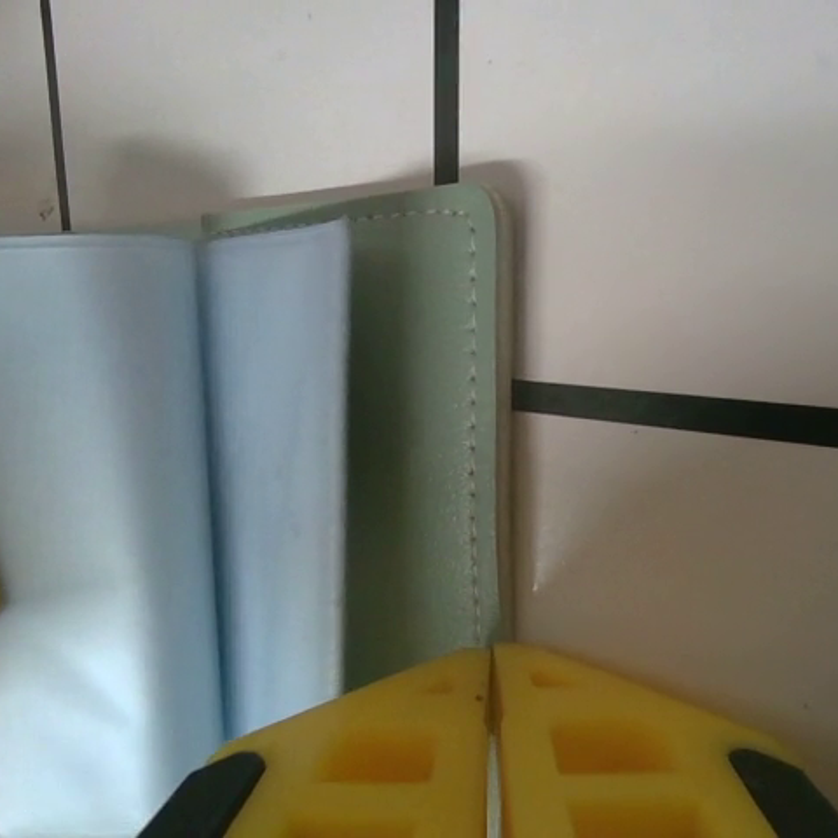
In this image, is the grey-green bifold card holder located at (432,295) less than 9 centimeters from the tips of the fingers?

yep

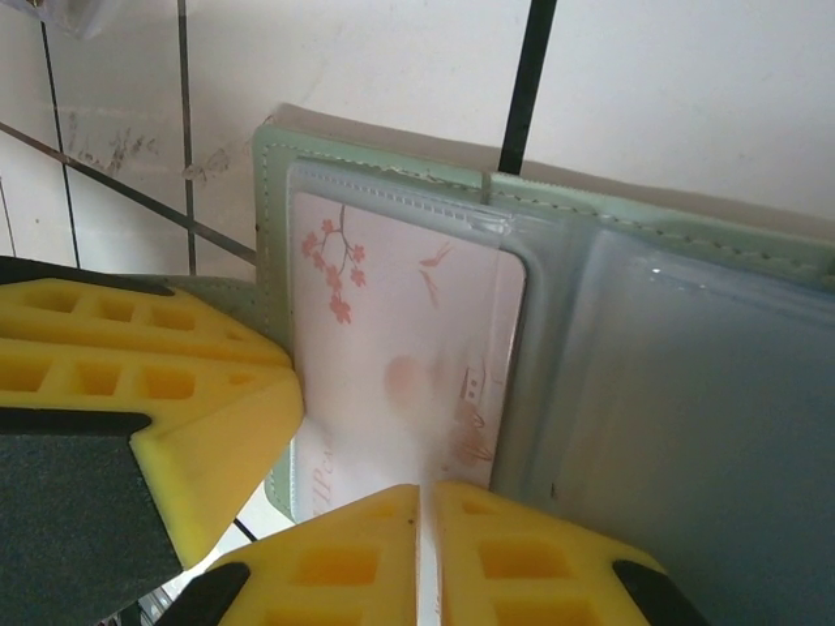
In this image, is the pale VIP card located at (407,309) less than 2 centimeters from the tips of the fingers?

nope

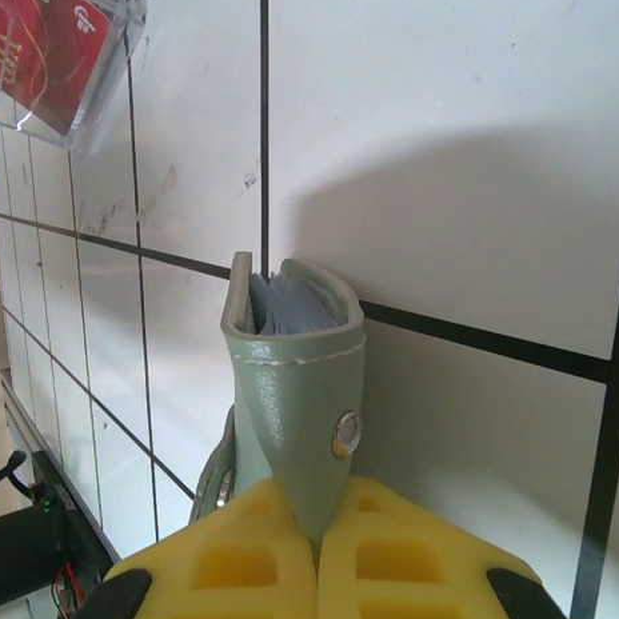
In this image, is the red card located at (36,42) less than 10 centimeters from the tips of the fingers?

nope

